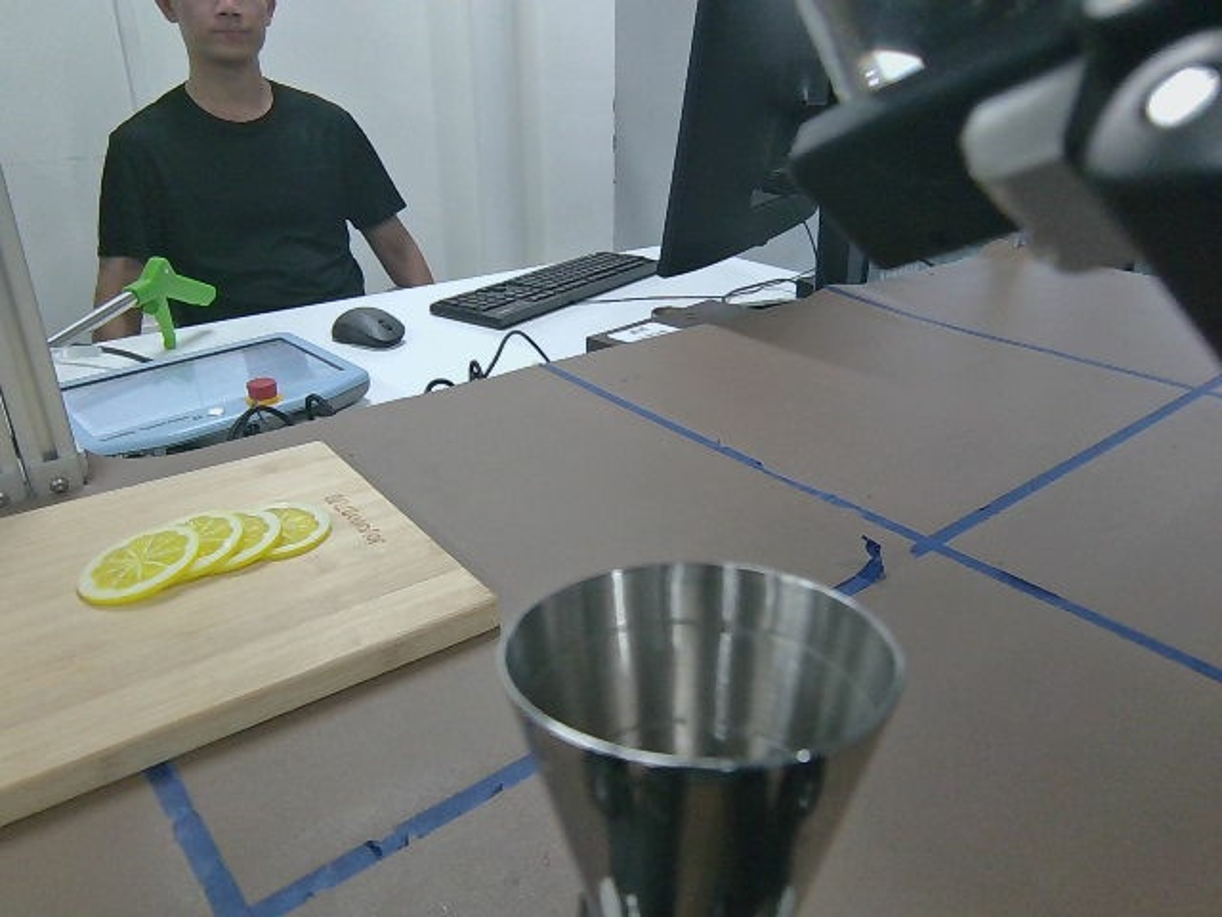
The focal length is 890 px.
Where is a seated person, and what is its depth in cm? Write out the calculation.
Position in the image: (239, 172)
Opposite edges: (104, 163), (382, 163)
Span in pixels = 382 − 104 = 278 px
Physical span ≈ 49.4 cm
Depth = focal length × physical span / span in pixels = 890 × 49.4 / 278 = 158.2 cm
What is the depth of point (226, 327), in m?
1.263
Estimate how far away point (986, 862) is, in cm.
31.6
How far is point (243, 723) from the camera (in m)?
0.372
